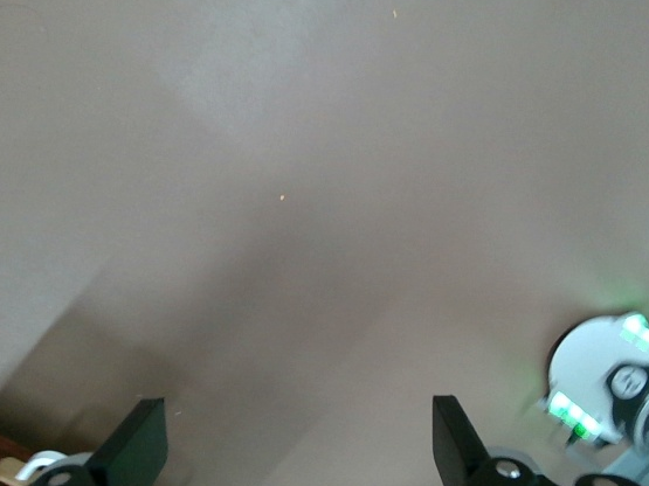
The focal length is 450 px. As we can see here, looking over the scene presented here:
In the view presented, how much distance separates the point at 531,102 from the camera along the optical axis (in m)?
0.559

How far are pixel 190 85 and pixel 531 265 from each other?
495 mm

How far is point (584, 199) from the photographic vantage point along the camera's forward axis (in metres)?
0.606

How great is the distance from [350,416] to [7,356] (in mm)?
437

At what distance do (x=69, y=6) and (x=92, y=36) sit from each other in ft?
0.111

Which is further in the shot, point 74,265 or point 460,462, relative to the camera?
point 74,265

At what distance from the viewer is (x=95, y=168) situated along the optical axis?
500mm

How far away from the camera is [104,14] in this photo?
0.465 meters

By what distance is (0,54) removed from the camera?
0.459m

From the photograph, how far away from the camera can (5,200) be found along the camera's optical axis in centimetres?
49.4

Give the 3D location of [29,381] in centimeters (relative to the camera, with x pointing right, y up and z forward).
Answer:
(-35.7, -16.8, 54.9)

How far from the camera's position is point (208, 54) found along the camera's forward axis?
48.9 cm

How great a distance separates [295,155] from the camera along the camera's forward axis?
53.2 cm

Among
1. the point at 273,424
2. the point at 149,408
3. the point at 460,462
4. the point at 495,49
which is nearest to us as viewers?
the point at 460,462

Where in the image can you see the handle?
[41,467]

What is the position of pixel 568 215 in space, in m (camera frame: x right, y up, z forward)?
(0.333, 0.037, 0.608)

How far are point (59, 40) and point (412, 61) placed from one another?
38.0cm

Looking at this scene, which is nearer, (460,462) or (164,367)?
(460,462)
